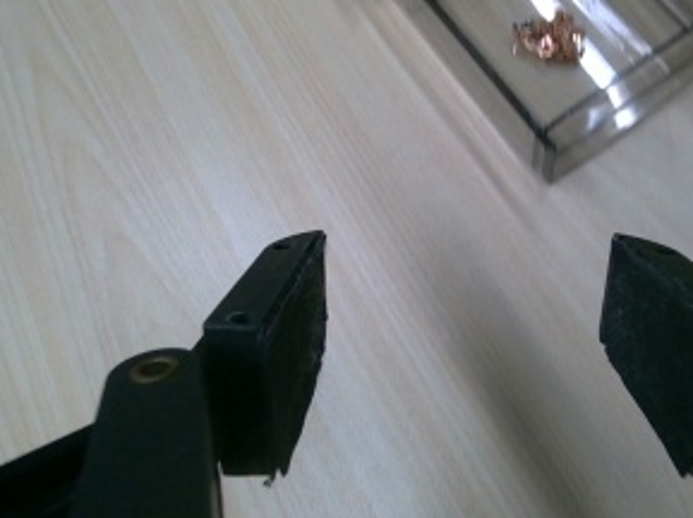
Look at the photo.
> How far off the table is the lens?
~159 millimeters
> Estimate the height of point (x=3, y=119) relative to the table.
~0 millimeters
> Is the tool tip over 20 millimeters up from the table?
yes
